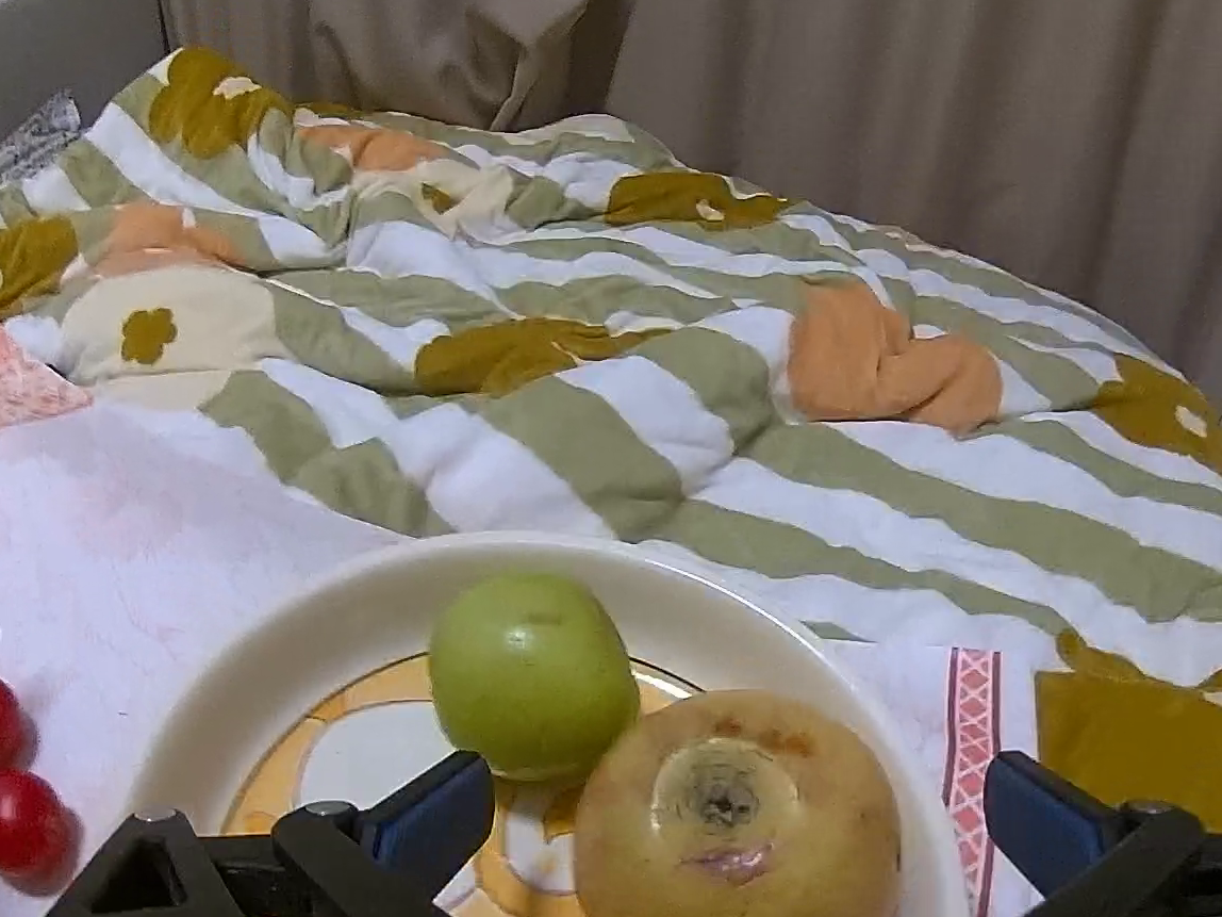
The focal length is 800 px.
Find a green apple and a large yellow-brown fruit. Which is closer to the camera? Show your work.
Green apple: at (529, 669), depth ≈ 17.3 cm
Large yellow-brown fruit: at (736, 828), depth ≈ 13.8 cm
Depths: 13.8 < 17.3
Closer: large yellow-brown fruit
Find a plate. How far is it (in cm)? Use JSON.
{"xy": [316, 707], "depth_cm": 19.6}
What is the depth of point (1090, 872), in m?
0.075
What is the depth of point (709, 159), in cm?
119.1
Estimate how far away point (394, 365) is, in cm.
62.0
